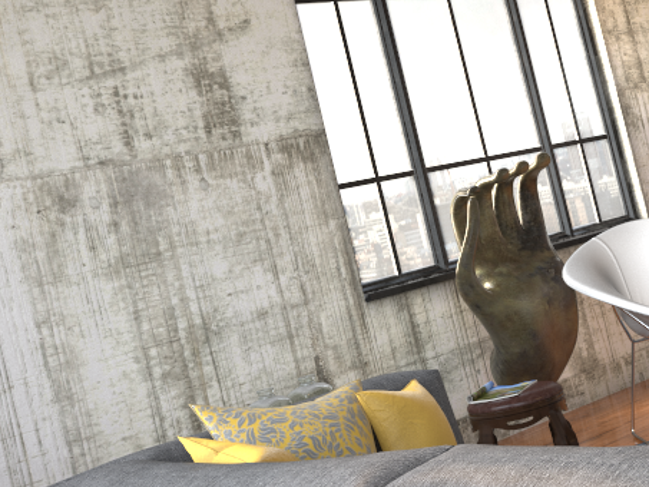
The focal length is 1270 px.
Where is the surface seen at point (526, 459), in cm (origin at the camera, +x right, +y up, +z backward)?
(30, -32, -186)

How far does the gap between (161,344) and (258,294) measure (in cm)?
60

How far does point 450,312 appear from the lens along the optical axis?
7.04 m

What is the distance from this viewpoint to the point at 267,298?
6312mm

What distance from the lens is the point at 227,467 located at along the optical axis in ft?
8.54

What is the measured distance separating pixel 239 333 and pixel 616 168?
326 cm

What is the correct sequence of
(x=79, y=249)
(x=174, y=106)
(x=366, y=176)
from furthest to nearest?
(x=366, y=176), (x=174, y=106), (x=79, y=249)

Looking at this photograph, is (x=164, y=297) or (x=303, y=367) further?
(x=303, y=367)

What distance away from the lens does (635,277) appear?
624cm

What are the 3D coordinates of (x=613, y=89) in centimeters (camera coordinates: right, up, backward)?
(192, 102, -827)

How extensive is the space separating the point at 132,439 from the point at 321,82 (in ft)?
7.29

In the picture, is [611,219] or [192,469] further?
[611,219]

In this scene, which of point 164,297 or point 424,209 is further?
point 424,209

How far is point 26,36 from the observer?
574cm

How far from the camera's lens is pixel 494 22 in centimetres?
780

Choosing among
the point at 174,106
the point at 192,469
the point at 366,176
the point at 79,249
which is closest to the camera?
the point at 192,469

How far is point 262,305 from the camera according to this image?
6295 millimetres

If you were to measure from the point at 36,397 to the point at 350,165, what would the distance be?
2215mm

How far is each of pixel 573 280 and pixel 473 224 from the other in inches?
27.4

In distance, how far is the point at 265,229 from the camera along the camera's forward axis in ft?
20.9

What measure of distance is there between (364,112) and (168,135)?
135cm

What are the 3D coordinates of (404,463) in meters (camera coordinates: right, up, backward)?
(0.13, -0.36, -2.12)

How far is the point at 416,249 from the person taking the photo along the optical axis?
710 cm
